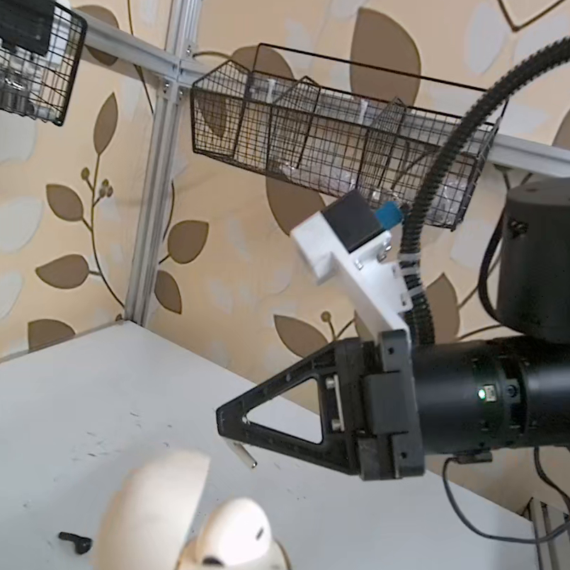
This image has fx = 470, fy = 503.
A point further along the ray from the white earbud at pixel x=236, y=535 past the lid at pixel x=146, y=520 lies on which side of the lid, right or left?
Left

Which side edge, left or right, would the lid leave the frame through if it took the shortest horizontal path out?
Left

